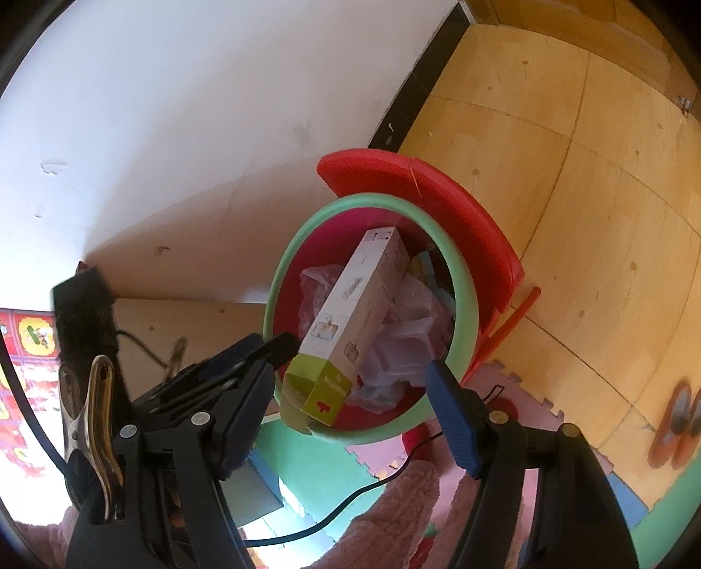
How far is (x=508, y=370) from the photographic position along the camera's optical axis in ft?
1.82

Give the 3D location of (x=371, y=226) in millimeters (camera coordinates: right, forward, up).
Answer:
(24, 315, 80)

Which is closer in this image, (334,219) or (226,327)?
(334,219)

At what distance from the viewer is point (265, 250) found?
0.68 m

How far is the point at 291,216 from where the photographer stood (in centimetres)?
68.0

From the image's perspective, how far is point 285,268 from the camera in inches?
12.70

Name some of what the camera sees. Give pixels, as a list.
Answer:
- metal spring clamp (94, 429)

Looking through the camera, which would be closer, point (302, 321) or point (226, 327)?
point (302, 321)

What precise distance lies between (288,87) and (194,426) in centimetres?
63.9

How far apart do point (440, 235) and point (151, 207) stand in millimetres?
529

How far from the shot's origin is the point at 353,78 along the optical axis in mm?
533

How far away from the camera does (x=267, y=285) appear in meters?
0.75

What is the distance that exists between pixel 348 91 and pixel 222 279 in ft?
1.93

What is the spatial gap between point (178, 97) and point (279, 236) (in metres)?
0.45

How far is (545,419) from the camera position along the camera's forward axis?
49.0 cm

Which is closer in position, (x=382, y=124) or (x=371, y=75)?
(x=371, y=75)

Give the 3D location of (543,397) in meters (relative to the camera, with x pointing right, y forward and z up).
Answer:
(0.469, 0.496, -0.253)

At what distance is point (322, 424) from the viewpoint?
0.23m
